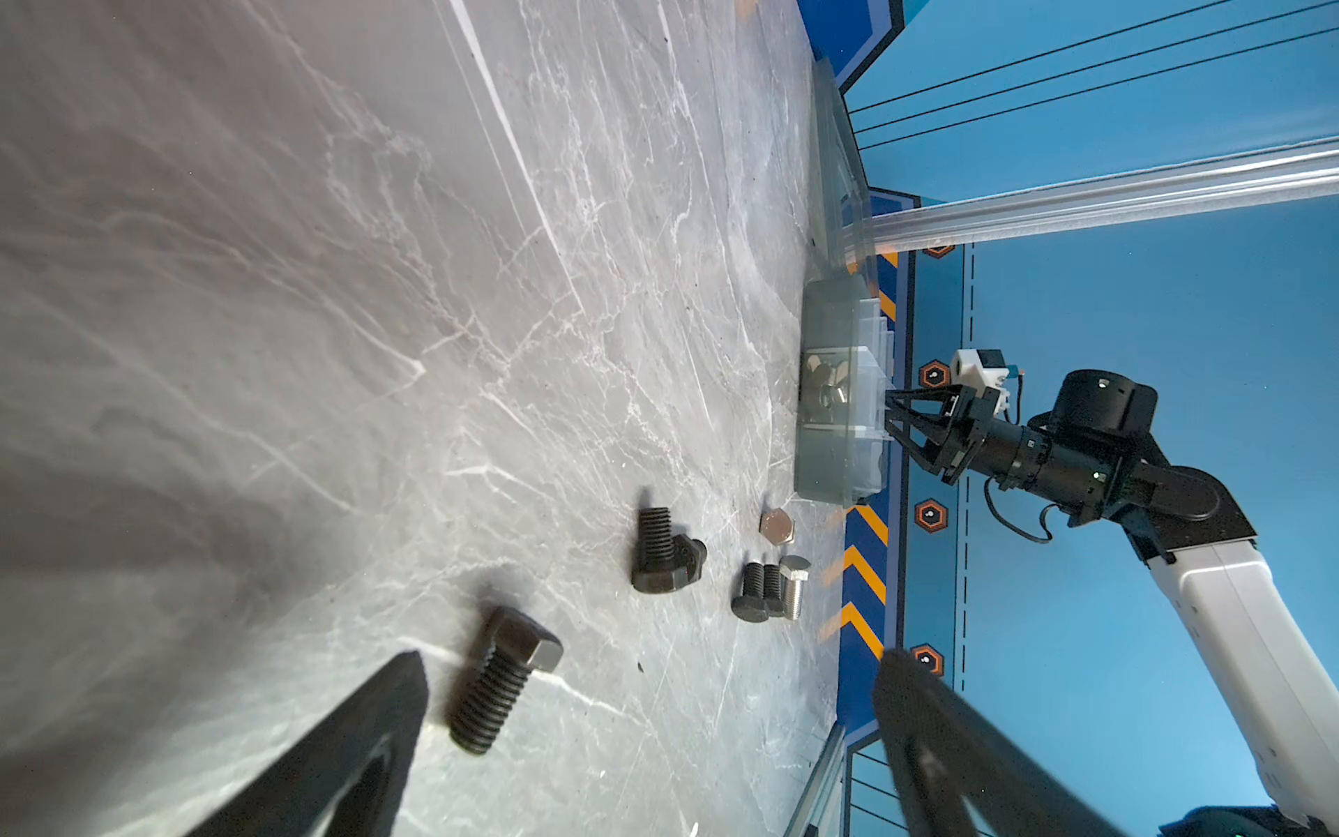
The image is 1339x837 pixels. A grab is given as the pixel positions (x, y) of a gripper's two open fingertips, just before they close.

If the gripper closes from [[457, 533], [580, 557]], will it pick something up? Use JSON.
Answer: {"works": false, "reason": "misses"}

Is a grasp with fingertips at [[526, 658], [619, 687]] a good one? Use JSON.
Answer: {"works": false, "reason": "finger_hits_object"}

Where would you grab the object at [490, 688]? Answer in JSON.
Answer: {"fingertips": [[456, 815], [516, 545]]}

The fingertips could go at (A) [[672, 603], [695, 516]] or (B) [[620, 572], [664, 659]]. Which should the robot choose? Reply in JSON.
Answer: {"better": "A", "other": "slips"}

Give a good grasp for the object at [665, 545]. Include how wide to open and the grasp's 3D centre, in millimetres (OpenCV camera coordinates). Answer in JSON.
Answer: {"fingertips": [[642, 624], [676, 508]], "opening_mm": 53, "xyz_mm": [4, 69, 224]}

